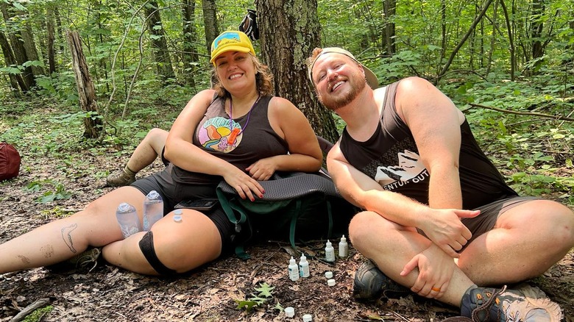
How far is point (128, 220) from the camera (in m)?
2.713
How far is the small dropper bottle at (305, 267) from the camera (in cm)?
238.5
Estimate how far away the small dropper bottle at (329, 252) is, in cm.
253.3
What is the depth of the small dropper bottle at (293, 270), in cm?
235.7
